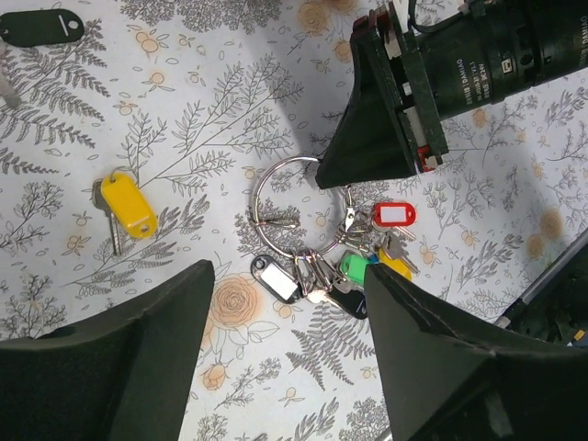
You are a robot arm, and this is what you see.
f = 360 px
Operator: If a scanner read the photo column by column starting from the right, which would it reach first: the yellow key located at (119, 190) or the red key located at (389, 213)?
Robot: The red key
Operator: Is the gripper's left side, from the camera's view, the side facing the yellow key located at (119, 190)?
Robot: Yes
